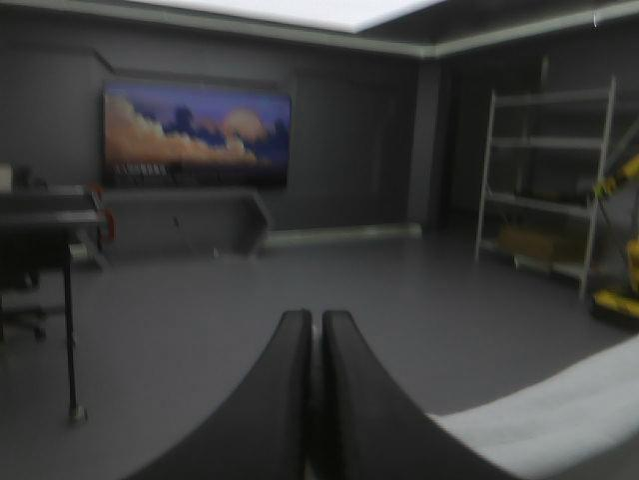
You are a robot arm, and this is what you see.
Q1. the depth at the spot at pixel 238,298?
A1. approx. 3149 mm

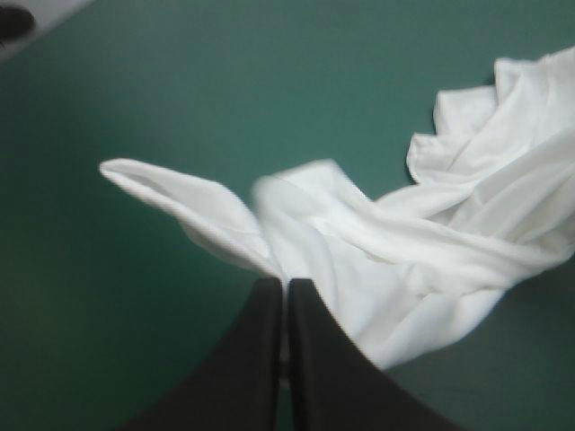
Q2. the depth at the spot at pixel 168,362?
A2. approx. 395 mm

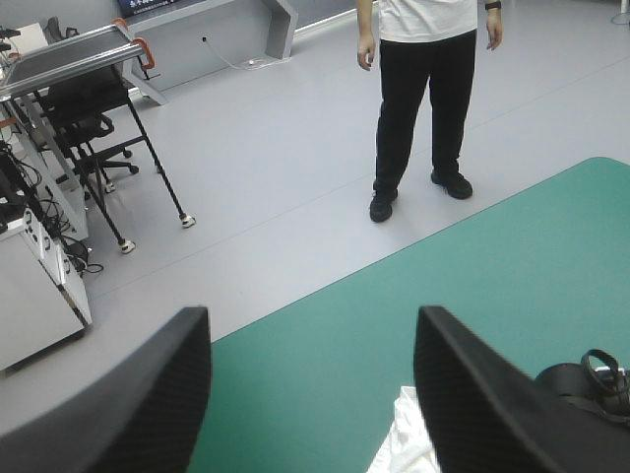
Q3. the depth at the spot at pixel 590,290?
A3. approx. 725 mm

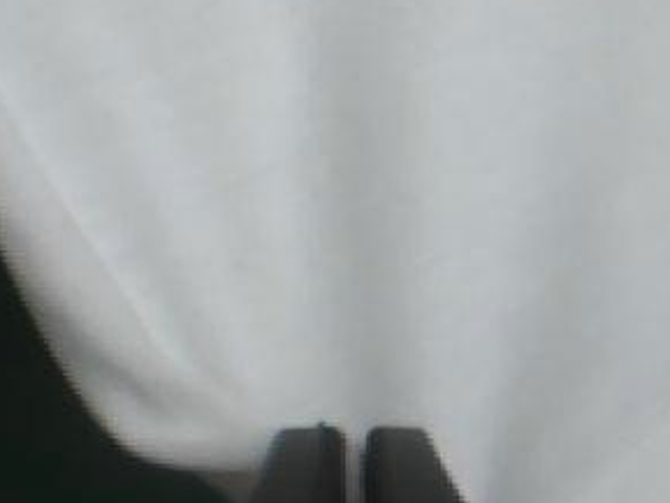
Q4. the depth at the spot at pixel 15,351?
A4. approx. 231 mm

